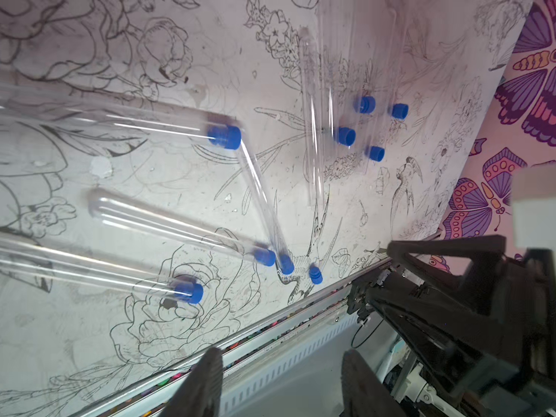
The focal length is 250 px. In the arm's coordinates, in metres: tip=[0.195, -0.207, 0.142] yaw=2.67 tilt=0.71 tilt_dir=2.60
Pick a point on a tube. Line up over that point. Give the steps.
Tube: pixel (120, 212)
Going straight down, the gripper lands at: (166, 222)
Offset right in the picture ≈ -0.025 m
Offset up in the picture ≈ 0.015 m
Picture right, in the arm's axes = (cos(yaw), sin(yaw)) = (cos(2.67), sin(2.67)) = (-0.891, 0.454)
Picture up, in the arm's axes = (-sin(yaw), cos(yaw)) = (-0.454, -0.891)
Move = offset right * picture right + offset up * picture up = -0.025 * (-0.891, 0.454) + 0.015 * (-0.454, -0.891) = (0.015, -0.025) m
New position = tip + move = (0.195, -0.207) + (0.015, -0.025) = (0.210, -0.232) m
Length of the move = sqrt(0.015^2 + (-0.025)^2) = 0.029 m
Lined up to begin with (within 0.02 m)? 0.029 >= 0.02, so no
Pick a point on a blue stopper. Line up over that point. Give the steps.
Blue stopper: pixel (347, 135)
Going straight down, the gripper lands at: (166, 222)
Offset right in the picture ≈ 0.173 m
Offset up in the picture ≈ 0.037 m
Picture right, in the arm's axes = (cos(yaw), sin(yaw)) = (cos(2.67), sin(2.67)) = (-0.891, 0.454)
Picture up, in the arm's axes = (-sin(yaw), cos(yaw)) = (-0.454, -0.891)
Move = offset right * picture right + offset up * picture up = 0.173 * (-0.891, 0.454) + 0.037 * (-0.454, -0.891) = (-0.171, 0.046) m
New position = tip + move = (0.195, -0.207) + (-0.171, 0.046) = (0.024, -0.161) m
Length of the move = sqrt((-0.171)^2 + 0.046^2) = 0.177 m
Lined up to begin with (within 0.02 m)? 0.177 >= 0.02, so no
